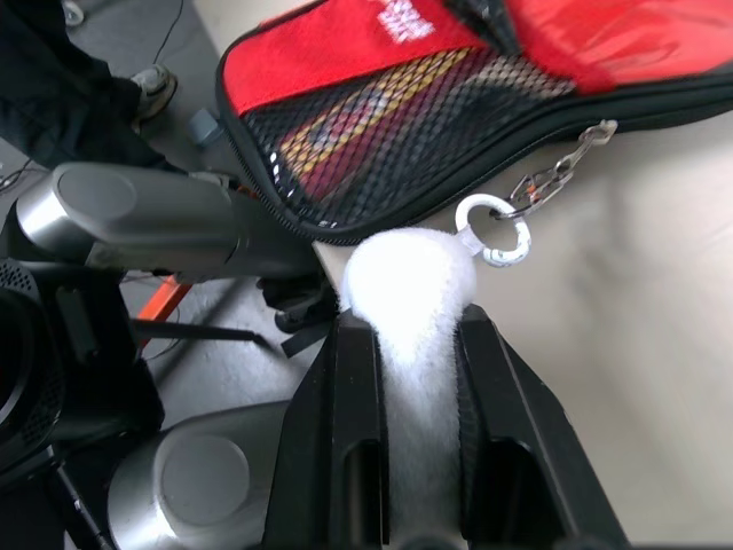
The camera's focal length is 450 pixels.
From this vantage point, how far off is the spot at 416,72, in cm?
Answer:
Approx. 16.5 cm
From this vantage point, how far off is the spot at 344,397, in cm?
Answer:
Approx. 6.3 cm
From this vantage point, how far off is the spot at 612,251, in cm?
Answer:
Approx. 17.1 cm
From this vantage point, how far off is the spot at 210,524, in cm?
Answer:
Approx. 26.1 cm
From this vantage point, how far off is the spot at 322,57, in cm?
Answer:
Approx. 17.6 cm
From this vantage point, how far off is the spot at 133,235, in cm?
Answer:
Approx. 37.3 cm
